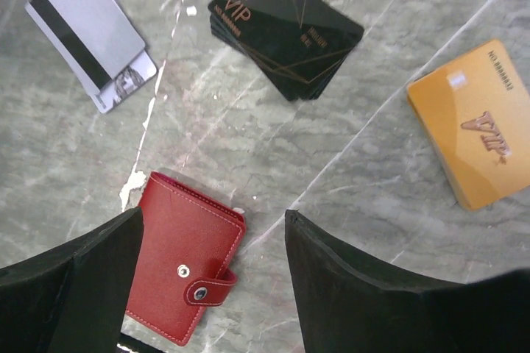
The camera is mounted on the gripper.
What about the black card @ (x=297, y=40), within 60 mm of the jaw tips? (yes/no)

no

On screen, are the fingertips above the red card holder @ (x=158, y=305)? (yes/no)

yes

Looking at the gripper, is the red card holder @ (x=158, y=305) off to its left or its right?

left

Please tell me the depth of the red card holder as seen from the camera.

233 mm

